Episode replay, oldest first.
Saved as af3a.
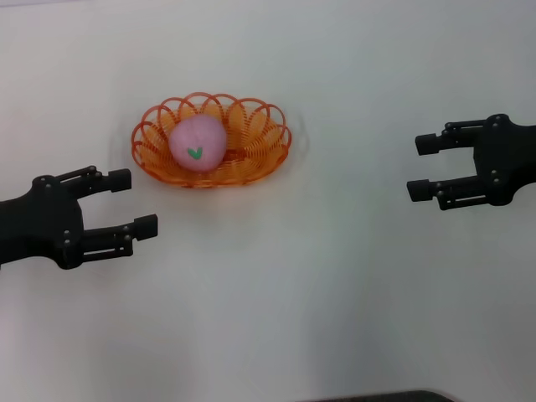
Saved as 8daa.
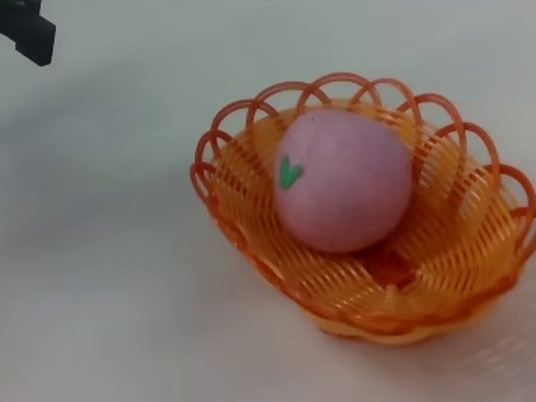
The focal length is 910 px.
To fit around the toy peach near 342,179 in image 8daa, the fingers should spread 6 cm.
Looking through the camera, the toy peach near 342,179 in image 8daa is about 40 cm away.
